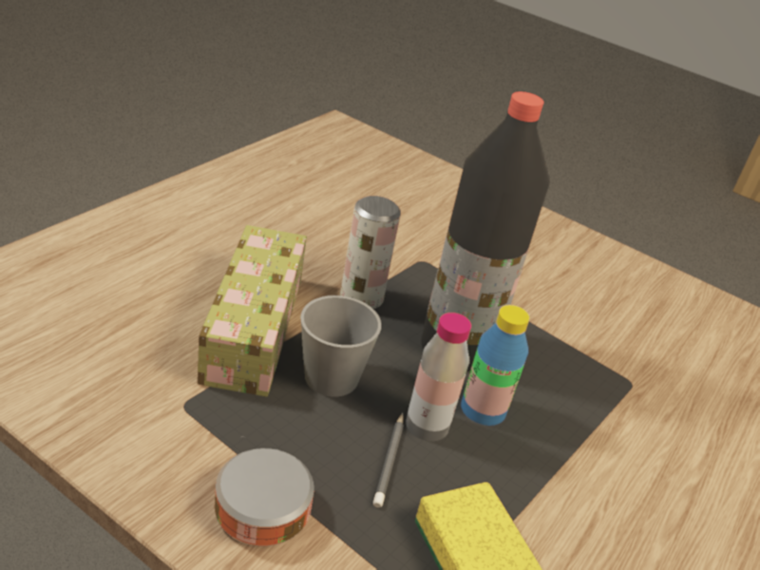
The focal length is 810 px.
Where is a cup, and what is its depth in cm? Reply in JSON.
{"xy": [338, 328], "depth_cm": 87.7}
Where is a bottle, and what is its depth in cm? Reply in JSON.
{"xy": [497, 368], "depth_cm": 80.9}
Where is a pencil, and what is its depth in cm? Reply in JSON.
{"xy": [389, 464], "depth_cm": 78.1}
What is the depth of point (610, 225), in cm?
316.8
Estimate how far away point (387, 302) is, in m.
1.00
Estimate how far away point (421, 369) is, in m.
0.79
